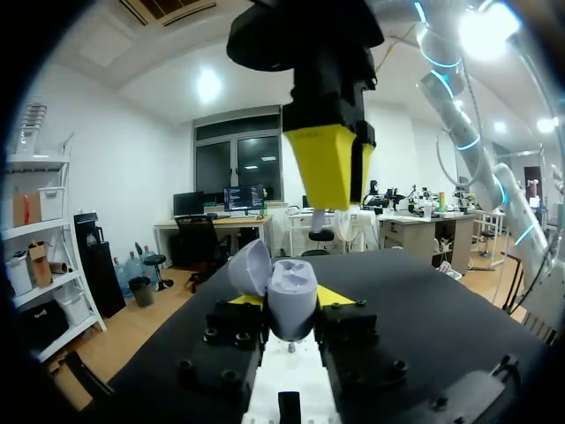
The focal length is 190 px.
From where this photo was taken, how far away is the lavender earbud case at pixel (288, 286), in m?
Approximately 0.087 meters
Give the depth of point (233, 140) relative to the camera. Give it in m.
Approximately 2.926 meters
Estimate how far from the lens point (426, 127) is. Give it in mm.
Approximately 2343 millimeters
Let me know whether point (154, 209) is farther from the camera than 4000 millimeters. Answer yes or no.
No
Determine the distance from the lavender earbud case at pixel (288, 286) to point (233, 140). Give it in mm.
Approximately 3289 millimeters
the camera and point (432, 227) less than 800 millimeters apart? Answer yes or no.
No
